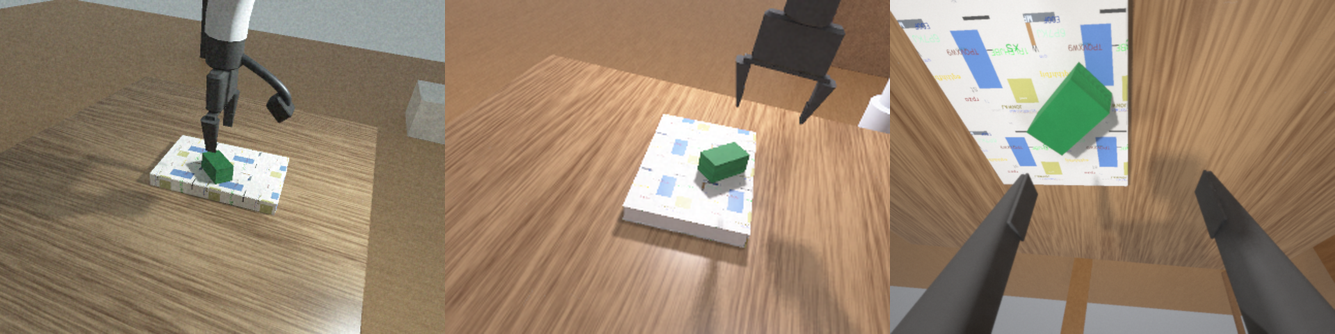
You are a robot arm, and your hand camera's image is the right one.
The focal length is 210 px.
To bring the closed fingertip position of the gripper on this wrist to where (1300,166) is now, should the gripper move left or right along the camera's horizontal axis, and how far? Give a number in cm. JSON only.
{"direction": "right", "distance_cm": 23.0}

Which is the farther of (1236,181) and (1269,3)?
(1236,181)

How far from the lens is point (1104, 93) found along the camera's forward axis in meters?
0.168

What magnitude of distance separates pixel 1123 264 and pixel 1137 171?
240.2cm

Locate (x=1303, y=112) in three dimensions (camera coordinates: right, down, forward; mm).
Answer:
(190, -54, 209)

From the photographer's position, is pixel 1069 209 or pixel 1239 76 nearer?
pixel 1239 76

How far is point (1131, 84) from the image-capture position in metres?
0.200

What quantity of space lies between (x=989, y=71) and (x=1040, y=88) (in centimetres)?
4.1

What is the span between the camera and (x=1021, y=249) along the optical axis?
509mm

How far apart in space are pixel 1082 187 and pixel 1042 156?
0.317ft

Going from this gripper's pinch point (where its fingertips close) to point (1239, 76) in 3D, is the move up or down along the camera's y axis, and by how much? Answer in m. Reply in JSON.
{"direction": "up", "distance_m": 0.089}

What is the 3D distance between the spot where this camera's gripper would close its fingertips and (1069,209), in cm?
27.9

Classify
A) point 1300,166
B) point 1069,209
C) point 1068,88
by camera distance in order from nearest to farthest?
point 1068,88, point 1300,166, point 1069,209

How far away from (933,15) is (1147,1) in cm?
15.2

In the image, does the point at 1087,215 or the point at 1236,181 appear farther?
the point at 1087,215

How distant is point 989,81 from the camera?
0.180 m

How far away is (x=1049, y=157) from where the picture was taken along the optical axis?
241 millimetres

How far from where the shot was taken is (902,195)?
1.209ft

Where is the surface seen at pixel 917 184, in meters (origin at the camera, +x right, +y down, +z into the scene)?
(-0.317, 0.029, 0.341)

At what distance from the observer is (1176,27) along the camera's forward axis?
165 mm

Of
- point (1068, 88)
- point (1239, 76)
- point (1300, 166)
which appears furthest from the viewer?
point (1300, 166)

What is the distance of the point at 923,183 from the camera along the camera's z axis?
0.339 meters

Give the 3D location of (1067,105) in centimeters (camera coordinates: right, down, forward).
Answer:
(-3.3, -4.5, 15.5)

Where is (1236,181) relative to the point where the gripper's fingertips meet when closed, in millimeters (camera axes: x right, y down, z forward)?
(168, 12, 181)

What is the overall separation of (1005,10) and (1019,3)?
1.2 cm

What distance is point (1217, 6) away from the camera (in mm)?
155
